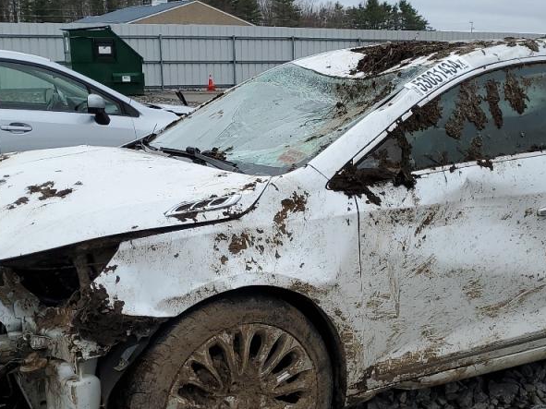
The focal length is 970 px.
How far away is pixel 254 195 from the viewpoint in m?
3.55

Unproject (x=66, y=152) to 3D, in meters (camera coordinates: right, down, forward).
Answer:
(-0.90, -0.22, 4.42)

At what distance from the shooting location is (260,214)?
3528mm

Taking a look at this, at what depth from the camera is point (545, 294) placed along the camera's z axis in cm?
419

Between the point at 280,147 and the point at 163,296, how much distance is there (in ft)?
3.23

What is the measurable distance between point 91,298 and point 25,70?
20.4ft

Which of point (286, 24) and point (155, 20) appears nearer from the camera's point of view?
point (155, 20)

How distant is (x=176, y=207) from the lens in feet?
11.3

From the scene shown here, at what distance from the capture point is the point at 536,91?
14.2 ft

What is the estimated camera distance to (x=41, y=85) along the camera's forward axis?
360 inches

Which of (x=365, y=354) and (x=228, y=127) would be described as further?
(x=228, y=127)

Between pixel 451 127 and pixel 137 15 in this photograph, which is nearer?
pixel 451 127

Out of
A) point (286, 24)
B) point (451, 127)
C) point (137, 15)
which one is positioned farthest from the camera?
point (286, 24)

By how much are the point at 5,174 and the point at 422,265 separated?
1.73 meters

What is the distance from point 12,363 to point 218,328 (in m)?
0.72

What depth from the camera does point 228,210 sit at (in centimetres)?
348

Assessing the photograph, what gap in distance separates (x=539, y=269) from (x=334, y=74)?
1.29 metres

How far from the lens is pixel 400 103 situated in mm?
3967

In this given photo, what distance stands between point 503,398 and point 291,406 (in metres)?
1.41

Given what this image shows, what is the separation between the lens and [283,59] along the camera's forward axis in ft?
108

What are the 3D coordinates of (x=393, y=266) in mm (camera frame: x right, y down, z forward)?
(470, 242, 3785)

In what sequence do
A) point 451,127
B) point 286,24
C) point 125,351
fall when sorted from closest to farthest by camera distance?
1. point 125,351
2. point 451,127
3. point 286,24

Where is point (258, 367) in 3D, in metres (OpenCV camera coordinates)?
(-0.05, 0.60, 3.56)
